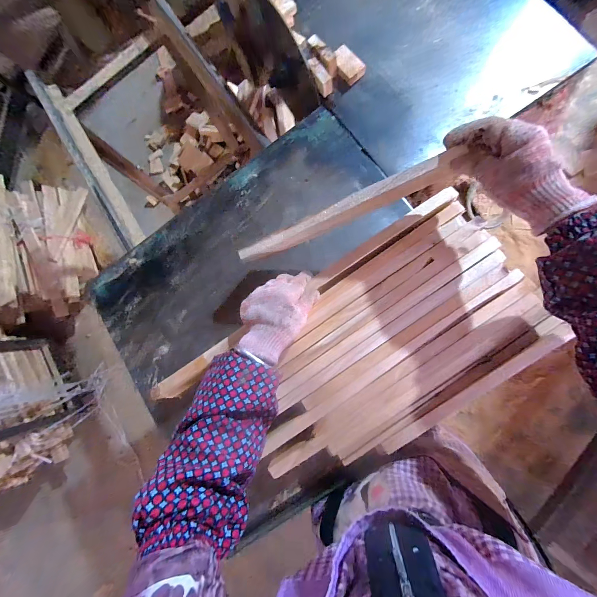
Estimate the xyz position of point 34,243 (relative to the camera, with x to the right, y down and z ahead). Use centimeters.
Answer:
(-114.3, -23.6, 121.2)

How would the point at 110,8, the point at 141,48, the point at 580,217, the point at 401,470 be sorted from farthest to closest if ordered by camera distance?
the point at 110,8, the point at 141,48, the point at 401,470, the point at 580,217

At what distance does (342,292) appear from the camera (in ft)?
1.456

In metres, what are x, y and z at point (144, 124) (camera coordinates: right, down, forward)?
(-0.833, -0.944, 1.520)

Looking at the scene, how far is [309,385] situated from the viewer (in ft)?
1.433

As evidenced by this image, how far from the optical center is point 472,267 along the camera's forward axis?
0.415 meters

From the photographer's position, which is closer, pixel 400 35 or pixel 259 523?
pixel 259 523

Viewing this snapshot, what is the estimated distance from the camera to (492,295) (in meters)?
0.407

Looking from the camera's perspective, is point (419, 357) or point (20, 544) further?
point (20, 544)

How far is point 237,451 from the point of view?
32.1 cm

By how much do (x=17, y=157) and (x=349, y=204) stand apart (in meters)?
1.978

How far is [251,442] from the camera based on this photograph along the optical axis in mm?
335

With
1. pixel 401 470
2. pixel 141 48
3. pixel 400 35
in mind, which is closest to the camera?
pixel 401 470

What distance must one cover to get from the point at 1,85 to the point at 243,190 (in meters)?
1.831

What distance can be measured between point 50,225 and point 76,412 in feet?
2.783

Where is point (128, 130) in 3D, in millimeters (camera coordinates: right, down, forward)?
(-896, -887, 1481)

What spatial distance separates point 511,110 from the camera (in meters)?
0.495

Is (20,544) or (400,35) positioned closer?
(400,35)

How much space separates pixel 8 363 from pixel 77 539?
0.944 m

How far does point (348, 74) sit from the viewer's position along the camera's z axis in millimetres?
533

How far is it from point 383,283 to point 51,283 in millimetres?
1431

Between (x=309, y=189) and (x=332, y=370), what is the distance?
34.4cm

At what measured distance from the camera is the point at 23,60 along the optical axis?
133.3 cm
